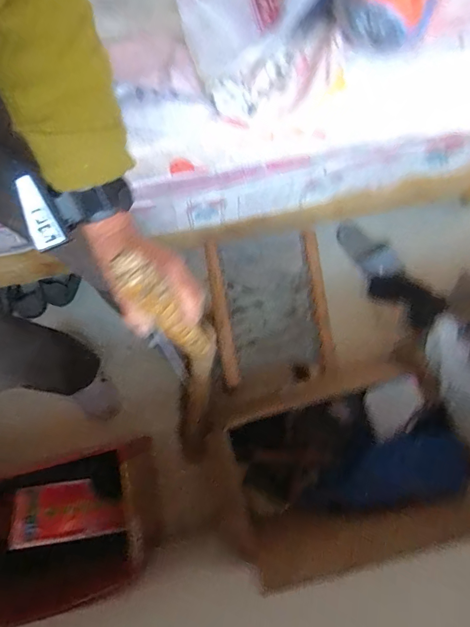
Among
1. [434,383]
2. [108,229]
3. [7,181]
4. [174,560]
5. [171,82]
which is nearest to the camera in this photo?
[108,229]

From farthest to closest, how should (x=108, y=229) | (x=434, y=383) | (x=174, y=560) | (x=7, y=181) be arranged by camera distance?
1. (x=174, y=560)
2. (x=434, y=383)
3. (x=7, y=181)
4. (x=108, y=229)

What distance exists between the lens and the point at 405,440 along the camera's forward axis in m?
0.766

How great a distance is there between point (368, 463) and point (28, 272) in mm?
931

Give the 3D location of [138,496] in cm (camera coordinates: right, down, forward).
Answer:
(-26.5, 50.1, 101.6)

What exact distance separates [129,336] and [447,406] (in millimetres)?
811

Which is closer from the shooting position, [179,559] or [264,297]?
[264,297]

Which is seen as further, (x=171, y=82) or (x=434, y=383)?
(x=434, y=383)

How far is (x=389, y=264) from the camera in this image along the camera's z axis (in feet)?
3.563

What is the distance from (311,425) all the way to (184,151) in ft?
2.152

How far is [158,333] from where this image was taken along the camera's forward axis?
43.5 centimetres

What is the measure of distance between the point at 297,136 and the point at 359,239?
1.868 feet

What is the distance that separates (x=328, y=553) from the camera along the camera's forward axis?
616mm

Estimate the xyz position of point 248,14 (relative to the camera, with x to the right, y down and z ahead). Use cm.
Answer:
(2.0, -43.8, 54.4)

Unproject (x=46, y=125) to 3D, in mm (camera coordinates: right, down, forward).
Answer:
(-153, -153, 301)

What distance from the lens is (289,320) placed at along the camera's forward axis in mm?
785

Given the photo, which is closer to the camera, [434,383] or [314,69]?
[314,69]

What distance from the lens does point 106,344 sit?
1.063 m

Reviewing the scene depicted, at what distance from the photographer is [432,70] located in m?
0.627

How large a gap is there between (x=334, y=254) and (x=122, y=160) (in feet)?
3.091

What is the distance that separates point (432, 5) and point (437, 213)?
30.79 inches

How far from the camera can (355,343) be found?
0.963 metres

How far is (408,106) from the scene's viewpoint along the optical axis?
66.0 centimetres
